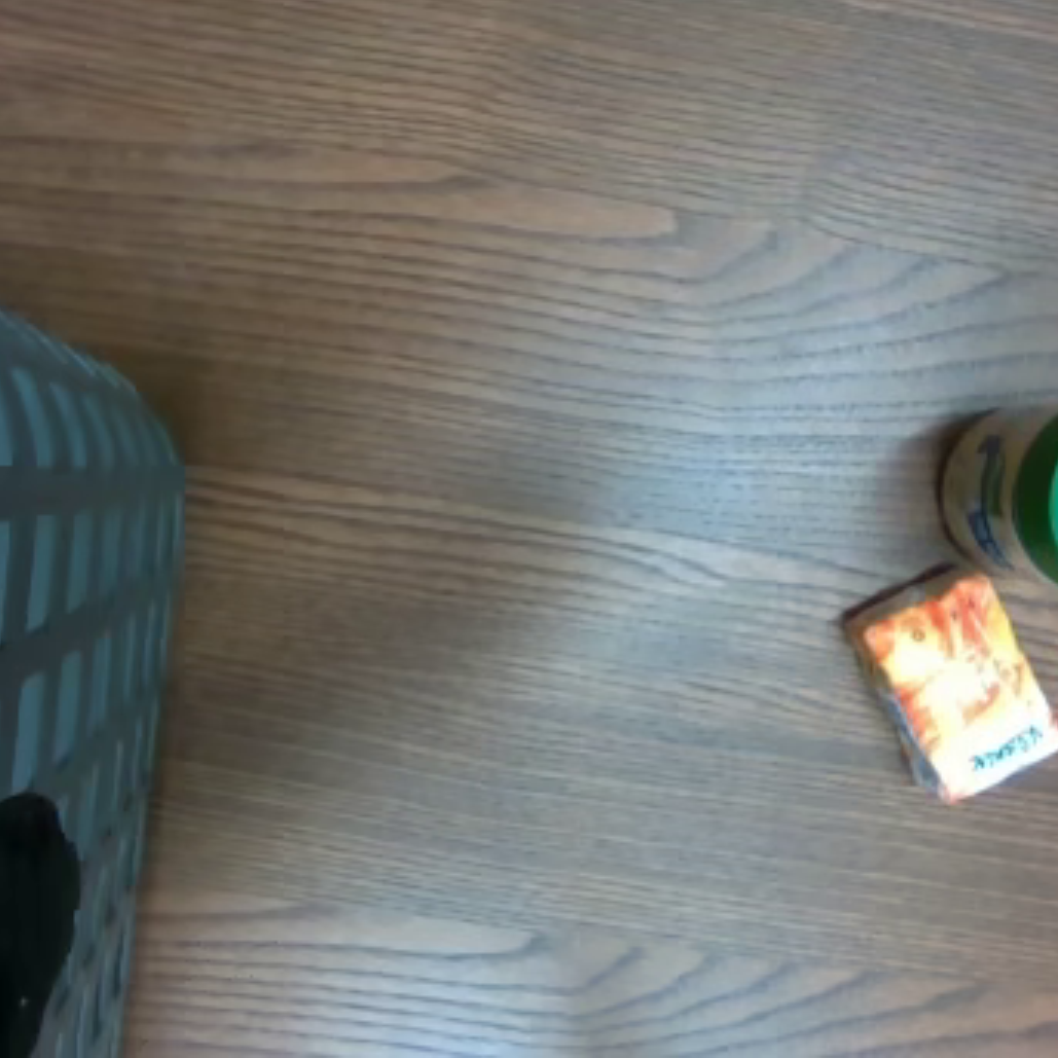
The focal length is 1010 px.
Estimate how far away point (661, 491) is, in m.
0.386
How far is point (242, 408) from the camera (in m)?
0.375
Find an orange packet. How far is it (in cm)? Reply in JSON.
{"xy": [945, 667], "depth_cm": 36.4}
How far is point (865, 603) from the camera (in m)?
0.393
